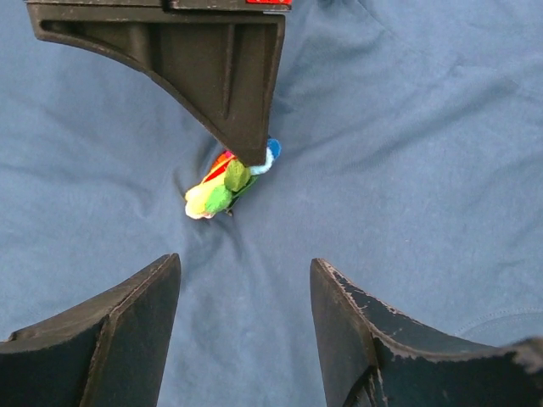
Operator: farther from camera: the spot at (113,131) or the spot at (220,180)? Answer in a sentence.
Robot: Between the spot at (113,131) and the spot at (220,180), the more distant from the lens is the spot at (113,131).
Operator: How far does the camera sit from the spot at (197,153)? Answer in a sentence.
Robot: From where the picture was taken, the spot at (197,153) is about 25.6 cm away.
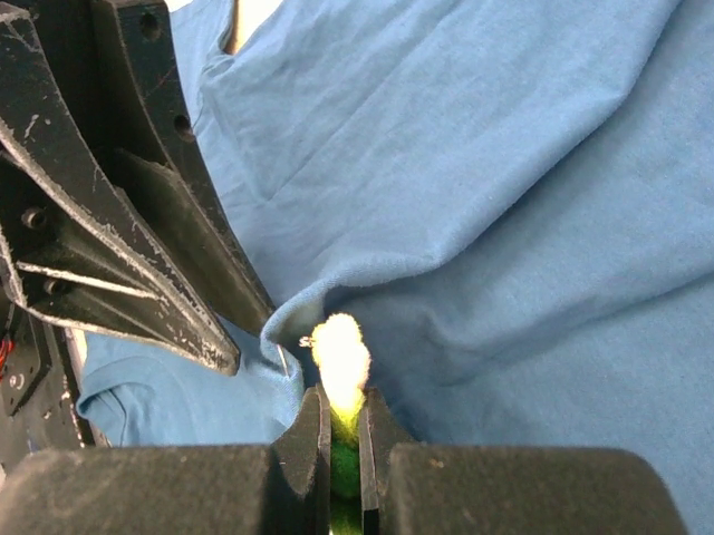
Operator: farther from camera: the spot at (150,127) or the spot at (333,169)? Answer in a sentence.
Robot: Between the spot at (150,127) and the spot at (333,169), the more distant from the lens is the spot at (333,169).
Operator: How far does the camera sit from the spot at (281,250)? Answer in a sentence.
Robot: From where the picture was taken, the spot at (281,250) is about 26.4 cm away.
